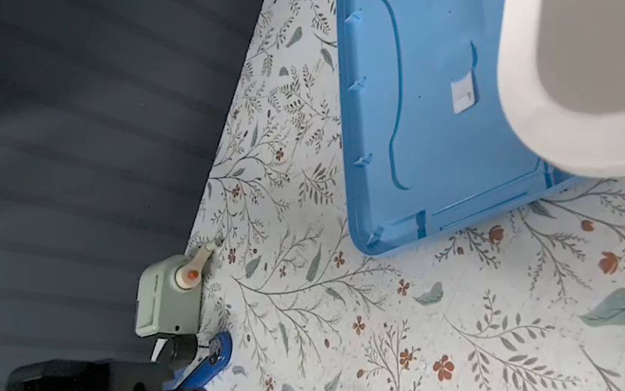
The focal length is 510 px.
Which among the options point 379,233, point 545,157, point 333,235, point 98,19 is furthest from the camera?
point 98,19

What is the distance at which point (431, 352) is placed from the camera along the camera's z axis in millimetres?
349

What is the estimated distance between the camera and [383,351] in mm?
386

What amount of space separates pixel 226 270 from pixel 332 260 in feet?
0.633

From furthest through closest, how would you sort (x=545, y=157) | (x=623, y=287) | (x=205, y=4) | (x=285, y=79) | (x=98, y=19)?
(x=205, y=4)
(x=98, y=19)
(x=285, y=79)
(x=623, y=287)
(x=545, y=157)

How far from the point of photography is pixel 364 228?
42.4 centimetres

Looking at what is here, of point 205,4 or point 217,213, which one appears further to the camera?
point 205,4

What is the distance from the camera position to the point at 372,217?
1.399 ft

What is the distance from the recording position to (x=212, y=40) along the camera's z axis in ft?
2.388

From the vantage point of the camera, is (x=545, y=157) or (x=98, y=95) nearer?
(x=545, y=157)

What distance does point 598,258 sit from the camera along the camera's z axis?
0.882ft

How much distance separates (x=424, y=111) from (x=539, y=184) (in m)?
0.126

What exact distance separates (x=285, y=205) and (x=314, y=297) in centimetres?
11.1

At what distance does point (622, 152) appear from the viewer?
0.109 meters

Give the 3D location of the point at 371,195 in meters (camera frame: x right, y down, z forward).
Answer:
(0.052, 0.000, 0.433)

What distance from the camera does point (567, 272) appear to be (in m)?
0.282

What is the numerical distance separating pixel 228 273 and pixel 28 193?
253 mm

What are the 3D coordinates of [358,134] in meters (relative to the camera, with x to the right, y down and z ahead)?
(0.044, -0.051, 0.463)

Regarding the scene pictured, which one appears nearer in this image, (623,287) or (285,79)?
(623,287)

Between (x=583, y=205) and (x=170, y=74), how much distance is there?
0.564m

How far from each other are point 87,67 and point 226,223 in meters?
0.237

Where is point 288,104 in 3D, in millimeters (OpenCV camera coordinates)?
(-23, -95, 589)

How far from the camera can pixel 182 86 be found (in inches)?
28.32
